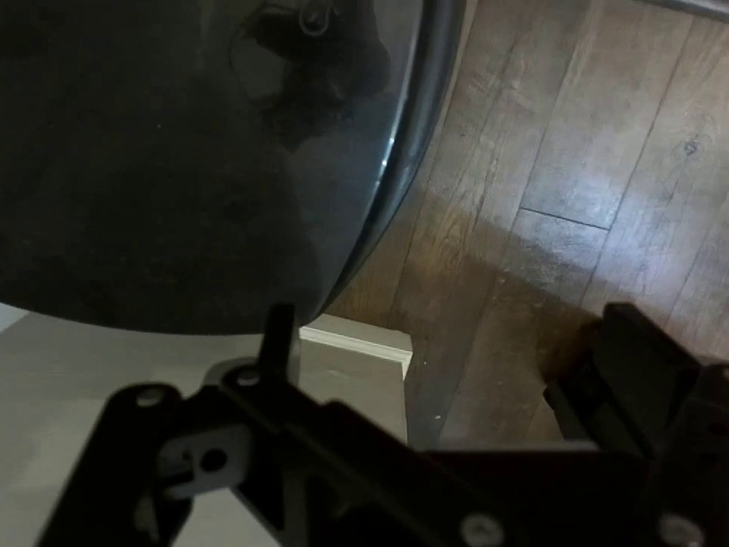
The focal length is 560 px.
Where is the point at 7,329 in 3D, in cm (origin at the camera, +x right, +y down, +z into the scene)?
(-46.0, 7.2, 70.4)

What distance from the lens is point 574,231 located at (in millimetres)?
967

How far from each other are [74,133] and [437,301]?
2.576ft

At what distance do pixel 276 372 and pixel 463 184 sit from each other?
2.833 feet

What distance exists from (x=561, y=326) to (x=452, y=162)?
0.365m

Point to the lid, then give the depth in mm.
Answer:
[109,175], 324 mm

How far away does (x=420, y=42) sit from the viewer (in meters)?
0.297

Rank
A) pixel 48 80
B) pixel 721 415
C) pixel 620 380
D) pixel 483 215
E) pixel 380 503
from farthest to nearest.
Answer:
pixel 483 215 > pixel 48 80 > pixel 620 380 > pixel 721 415 > pixel 380 503

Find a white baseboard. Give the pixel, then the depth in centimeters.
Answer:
(357,337), 98.4 centimeters

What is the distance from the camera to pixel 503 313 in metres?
1.026

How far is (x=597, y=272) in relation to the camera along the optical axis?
990 mm

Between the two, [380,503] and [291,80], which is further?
[291,80]

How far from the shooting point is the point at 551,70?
0.879 metres

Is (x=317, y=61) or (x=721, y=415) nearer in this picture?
(x=721, y=415)

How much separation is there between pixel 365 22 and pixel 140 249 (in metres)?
0.193

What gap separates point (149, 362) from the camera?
0.718m

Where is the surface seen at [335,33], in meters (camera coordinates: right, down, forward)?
(-0.016, -0.127, 0.294)

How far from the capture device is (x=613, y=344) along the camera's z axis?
0.157 meters

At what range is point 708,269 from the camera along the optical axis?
0.982 metres
